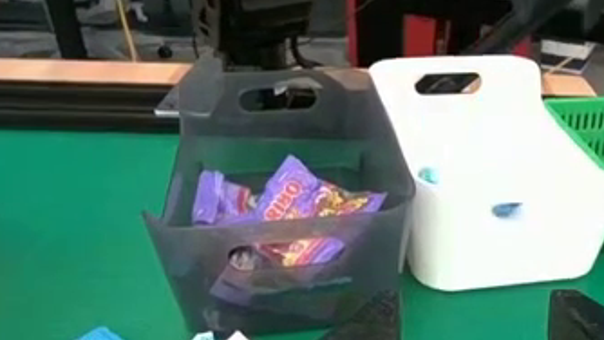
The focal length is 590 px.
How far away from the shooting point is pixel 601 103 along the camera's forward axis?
448 mm

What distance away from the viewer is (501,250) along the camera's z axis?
33.0cm

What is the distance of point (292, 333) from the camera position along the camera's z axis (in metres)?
0.329

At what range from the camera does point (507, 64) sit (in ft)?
1.518

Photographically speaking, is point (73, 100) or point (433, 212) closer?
point (433, 212)

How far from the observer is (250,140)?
0.475 meters

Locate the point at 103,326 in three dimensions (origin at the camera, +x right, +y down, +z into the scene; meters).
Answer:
(-0.110, 0.089, 0.347)

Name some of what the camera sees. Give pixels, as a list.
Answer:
- clear grey bin (281, 210)
- white bin (498, 174)

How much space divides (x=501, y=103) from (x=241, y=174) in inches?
8.59

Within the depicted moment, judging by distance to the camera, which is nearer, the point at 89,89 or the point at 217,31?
the point at 217,31

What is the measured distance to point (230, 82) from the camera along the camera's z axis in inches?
18.26

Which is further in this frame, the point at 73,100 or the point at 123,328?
the point at 73,100

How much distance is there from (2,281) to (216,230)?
0.587 feet

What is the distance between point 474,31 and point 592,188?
54.2cm

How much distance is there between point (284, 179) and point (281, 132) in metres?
0.092

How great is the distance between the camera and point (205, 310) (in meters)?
0.320

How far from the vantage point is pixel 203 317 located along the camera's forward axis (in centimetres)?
32.4

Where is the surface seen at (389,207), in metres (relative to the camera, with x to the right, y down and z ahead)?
(0.051, 0.021, 0.336)
